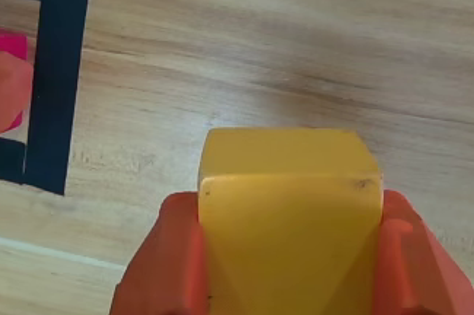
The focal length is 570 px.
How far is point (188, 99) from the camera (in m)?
0.243
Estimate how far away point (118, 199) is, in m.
0.258
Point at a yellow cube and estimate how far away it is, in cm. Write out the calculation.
Position in the image: (288, 196)
Opposite edges: (204, 234), (377, 234)
Span in the image = 377 − 204 = 173 px
Real span ≈ 4.0 cm
Distance = focal length × real span ÷ span in the image = 570 × 4.0 ÷ 173 = 13.2 cm
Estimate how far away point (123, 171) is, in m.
0.255
